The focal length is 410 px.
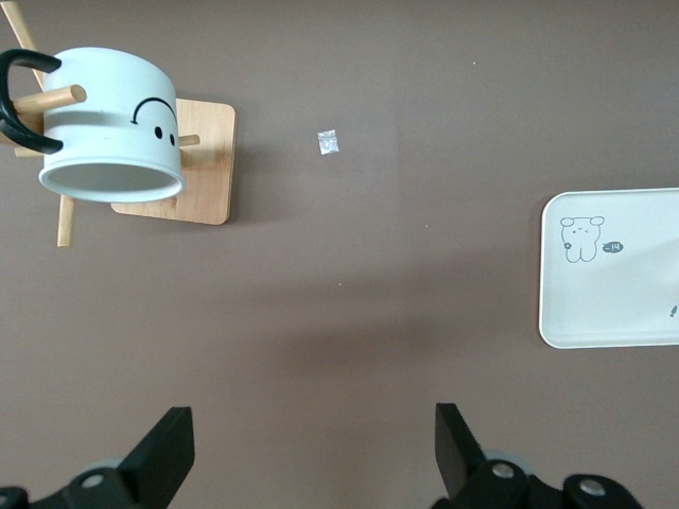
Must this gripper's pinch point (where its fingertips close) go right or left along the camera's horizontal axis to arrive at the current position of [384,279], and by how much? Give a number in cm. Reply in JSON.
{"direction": "right", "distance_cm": 6.8}

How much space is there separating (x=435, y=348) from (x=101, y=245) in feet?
1.624

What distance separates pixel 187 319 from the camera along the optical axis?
0.587m

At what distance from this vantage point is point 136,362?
598 millimetres

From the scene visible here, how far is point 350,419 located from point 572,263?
0.385 meters

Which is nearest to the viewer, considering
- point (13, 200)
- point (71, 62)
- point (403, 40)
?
point (71, 62)

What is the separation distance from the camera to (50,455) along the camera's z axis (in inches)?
24.43

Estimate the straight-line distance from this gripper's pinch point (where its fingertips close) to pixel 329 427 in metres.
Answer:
0.481

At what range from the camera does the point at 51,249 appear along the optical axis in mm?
577

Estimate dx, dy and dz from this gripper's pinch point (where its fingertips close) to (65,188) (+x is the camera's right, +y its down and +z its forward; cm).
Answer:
(-20.1, -11.6, 14.5)

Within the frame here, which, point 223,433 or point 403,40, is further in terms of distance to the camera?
point 223,433

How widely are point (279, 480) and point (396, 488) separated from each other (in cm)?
17.8

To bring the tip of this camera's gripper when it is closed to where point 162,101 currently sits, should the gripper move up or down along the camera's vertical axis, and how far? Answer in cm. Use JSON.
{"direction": "up", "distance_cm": 18.0}

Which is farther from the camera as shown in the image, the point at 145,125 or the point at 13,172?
the point at 13,172

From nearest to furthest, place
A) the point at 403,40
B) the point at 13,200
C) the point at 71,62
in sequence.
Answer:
the point at 71,62
the point at 403,40
the point at 13,200

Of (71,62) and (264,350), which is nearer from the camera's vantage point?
(71,62)

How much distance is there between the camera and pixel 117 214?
1.865 feet

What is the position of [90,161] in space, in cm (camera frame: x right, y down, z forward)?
(-16.5, -6.4, 26.6)

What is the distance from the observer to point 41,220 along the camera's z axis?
57.1 centimetres

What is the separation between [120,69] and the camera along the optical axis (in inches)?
11.05

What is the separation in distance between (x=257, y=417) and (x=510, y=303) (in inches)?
15.85

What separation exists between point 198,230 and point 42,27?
1.082 feet

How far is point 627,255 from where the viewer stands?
56.3cm

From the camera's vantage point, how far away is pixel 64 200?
33.1 cm

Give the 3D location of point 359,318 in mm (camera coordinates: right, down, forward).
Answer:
(23, 84, 583)

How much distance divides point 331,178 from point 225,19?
0.246 meters

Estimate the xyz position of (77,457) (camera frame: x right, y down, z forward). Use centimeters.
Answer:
(-40.4, 30.3, 62.0)
